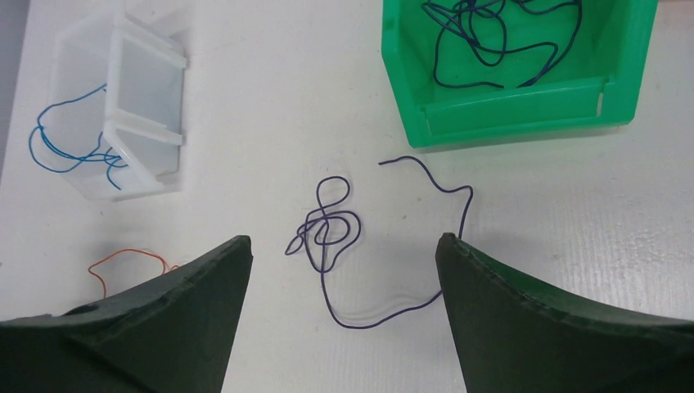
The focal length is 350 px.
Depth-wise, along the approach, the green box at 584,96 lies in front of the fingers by 3.0 inches.
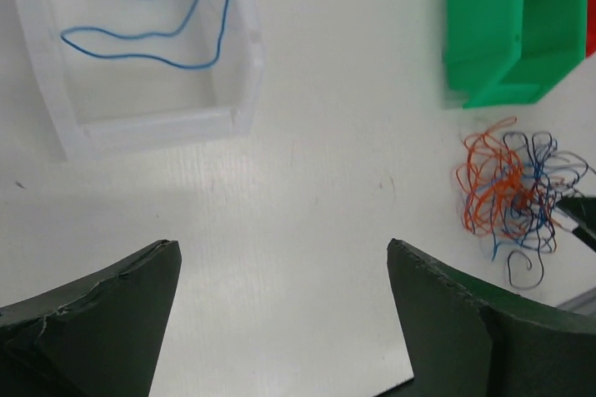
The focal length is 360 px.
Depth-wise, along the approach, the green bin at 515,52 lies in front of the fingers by 9.1 inches.
